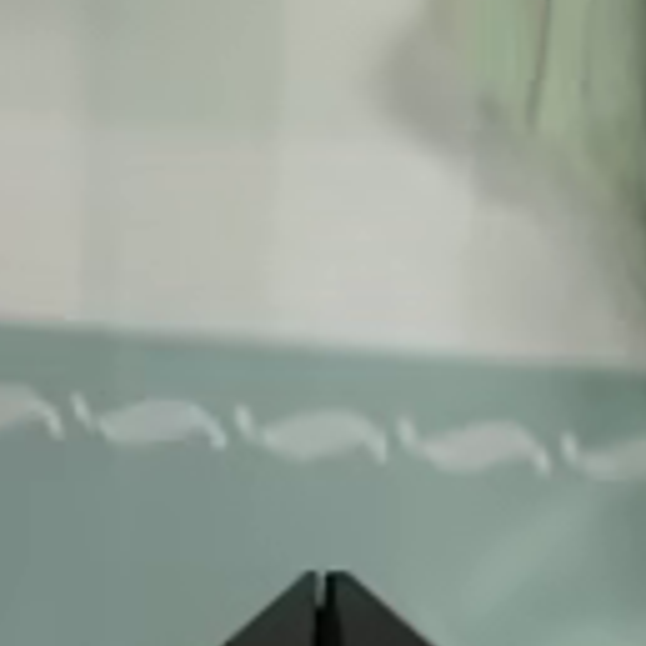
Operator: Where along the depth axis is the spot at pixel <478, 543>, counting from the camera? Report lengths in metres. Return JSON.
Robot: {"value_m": 0.260}
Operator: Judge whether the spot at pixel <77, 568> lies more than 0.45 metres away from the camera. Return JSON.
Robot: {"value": false}
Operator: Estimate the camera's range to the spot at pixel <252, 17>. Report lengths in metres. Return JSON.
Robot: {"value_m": 0.232}
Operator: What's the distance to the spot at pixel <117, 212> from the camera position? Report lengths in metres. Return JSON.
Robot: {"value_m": 0.242}
